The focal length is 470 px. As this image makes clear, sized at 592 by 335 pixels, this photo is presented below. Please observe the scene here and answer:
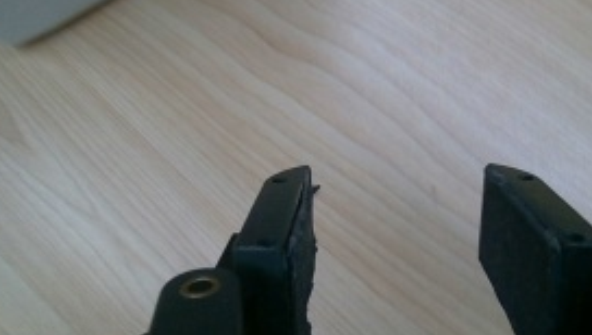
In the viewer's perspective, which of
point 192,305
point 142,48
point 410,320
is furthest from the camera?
point 142,48

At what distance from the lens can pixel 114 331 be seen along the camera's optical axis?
19.9cm

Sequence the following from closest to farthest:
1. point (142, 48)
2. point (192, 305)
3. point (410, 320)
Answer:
1. point (192, 305)
2. point (410, 320)
3. point (142, 48)

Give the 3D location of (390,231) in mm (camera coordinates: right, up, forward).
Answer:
(39, -26, 191)

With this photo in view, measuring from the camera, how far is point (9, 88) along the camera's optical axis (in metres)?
0.234

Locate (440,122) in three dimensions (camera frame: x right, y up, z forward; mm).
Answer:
(62, 19, 197)

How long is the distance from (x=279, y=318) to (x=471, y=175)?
0.139 metres

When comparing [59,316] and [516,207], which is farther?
[59,316]

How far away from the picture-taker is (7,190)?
0.727 feet

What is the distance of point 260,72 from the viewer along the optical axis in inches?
8.52

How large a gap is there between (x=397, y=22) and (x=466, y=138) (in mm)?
62

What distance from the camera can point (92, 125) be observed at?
0.223 meters

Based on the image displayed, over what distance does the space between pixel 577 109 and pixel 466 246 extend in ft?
0.253

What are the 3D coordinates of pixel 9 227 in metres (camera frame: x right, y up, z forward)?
(-0.121, -0.026, 0.217)

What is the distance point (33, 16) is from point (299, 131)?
0.409ft

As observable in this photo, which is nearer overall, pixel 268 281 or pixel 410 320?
pixel 268 281

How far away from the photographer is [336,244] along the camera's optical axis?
0.633 ft

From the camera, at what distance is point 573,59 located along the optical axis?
0.637 feet

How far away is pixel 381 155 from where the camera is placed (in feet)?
0.651

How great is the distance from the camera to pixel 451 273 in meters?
0.183

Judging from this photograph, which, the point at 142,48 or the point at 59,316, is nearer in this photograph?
the point at 59,316

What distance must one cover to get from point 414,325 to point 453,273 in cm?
2.6

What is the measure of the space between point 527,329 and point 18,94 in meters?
0.235
